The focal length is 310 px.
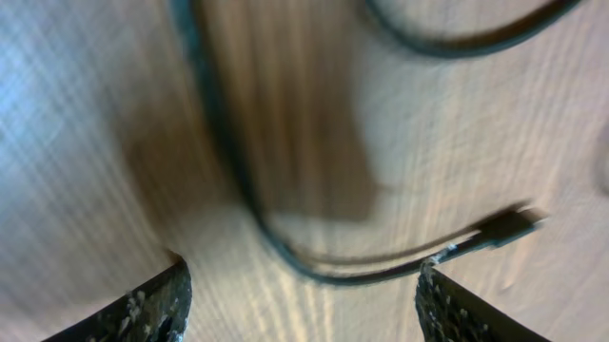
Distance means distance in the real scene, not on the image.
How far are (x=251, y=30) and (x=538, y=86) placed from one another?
0.098 meters

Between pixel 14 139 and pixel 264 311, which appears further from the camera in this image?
pixel 264 311

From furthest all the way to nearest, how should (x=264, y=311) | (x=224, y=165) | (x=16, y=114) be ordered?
1. (x=264, y=311)
2. (x=224, y=165)
3. (x=16, y=114)

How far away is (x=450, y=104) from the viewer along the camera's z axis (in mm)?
95

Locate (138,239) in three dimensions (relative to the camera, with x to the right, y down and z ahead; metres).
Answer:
(-0.047, 0.019, 0.085)

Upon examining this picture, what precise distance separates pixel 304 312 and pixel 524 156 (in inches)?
4.36

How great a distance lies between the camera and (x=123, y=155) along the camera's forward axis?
71 mm

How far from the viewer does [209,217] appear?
89 mm

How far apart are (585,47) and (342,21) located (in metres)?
0.089

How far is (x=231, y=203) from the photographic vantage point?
0.089m

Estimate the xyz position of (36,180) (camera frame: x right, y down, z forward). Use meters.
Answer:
(-0.060, 0.002, 0.068)

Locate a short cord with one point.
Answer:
[343,278]

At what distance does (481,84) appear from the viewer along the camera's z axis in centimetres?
9.5

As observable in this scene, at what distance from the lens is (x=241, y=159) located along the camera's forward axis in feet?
0.268

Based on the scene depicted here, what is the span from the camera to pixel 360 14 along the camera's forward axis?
0.071m

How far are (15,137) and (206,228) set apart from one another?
0.047m

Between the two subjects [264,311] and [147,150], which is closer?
[147,150]

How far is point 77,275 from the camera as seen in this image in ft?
0.279
